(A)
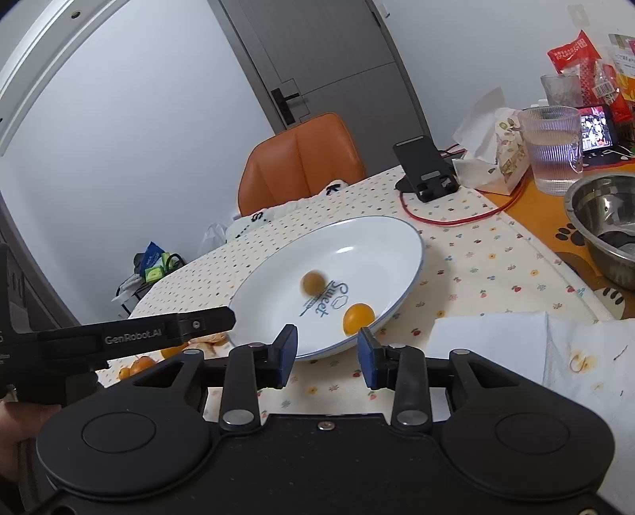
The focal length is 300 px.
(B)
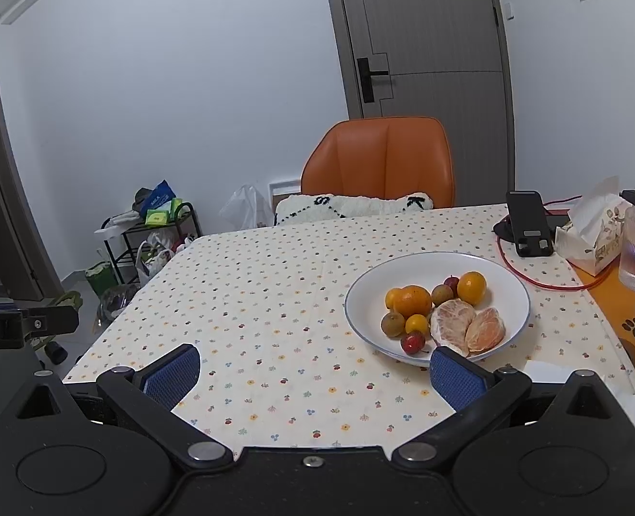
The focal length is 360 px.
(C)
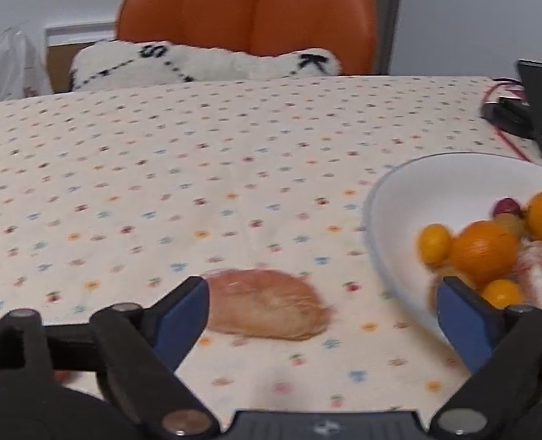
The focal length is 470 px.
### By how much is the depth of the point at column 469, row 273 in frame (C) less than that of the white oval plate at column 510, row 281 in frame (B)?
5.1 in.

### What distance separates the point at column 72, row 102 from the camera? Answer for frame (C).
18.5 in.

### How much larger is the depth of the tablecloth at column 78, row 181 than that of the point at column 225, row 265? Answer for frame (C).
2.6 in.

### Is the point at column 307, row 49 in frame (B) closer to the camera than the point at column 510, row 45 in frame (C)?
Nope.

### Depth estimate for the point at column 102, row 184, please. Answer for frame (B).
83.1 in.

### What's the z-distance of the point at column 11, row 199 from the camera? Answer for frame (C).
12.9 in.

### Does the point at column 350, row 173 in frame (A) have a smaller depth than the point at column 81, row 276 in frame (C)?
Nope.

